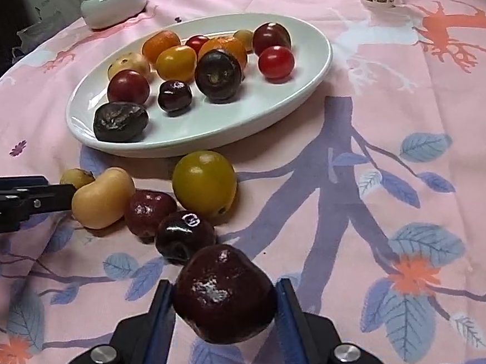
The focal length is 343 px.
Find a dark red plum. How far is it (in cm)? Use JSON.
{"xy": [224, 303], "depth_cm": 10.4}
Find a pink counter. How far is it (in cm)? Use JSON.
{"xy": [482, 174], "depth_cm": 18.1}
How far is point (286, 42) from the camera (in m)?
0.300
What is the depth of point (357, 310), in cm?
15.0
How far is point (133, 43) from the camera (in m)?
0.373
